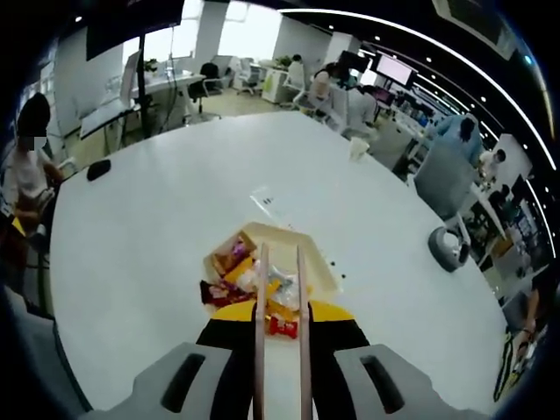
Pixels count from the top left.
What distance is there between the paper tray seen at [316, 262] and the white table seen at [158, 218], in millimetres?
326

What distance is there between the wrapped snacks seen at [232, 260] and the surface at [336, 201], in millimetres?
315

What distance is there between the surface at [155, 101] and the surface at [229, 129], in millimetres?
2048

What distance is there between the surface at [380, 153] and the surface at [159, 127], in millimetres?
2953

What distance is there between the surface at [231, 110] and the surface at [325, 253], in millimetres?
3063

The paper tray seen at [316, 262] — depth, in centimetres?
31.7

